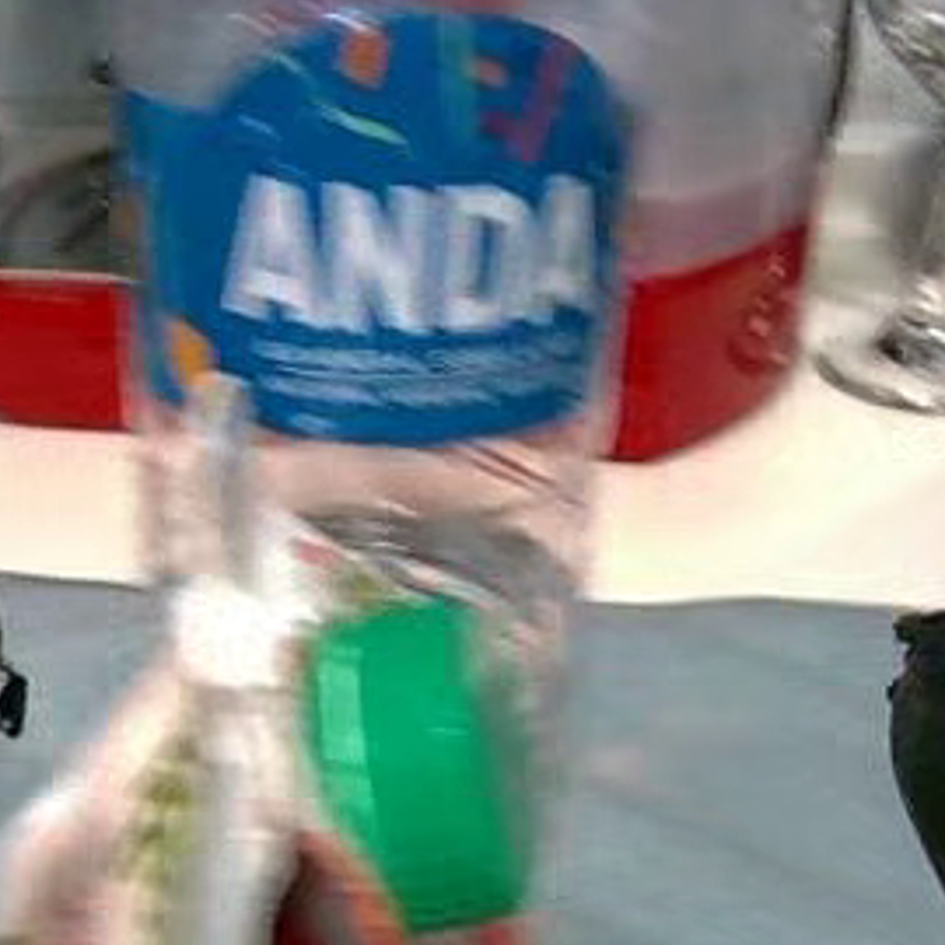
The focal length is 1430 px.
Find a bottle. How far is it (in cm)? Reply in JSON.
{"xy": [376, 8], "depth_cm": 13.8}
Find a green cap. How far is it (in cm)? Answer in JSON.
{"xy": [414, 726], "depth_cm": 11.8}
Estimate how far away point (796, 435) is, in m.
0.408
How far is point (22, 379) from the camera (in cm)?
41.7
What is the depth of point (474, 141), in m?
0.141
